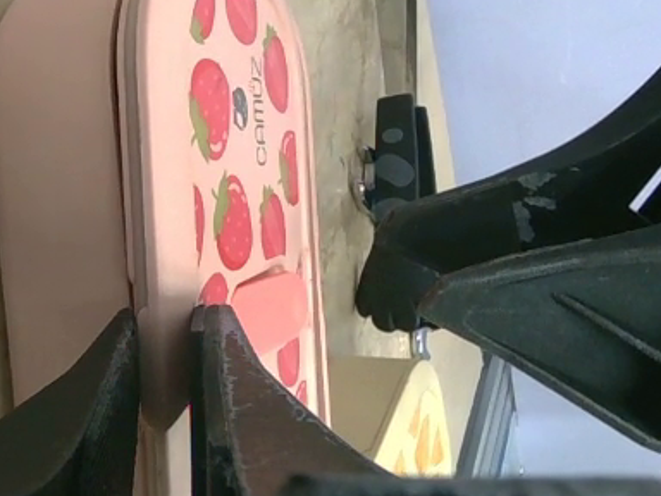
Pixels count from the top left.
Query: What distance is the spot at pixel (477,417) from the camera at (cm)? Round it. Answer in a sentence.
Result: The camera is separated from the spot at pixel (477,417) by 69 cm.
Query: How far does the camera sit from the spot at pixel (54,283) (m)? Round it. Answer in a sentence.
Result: The spot at pixel (54,283) appears at a camera distance of 0.16 m.
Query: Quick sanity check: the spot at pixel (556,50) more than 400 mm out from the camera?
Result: Yes
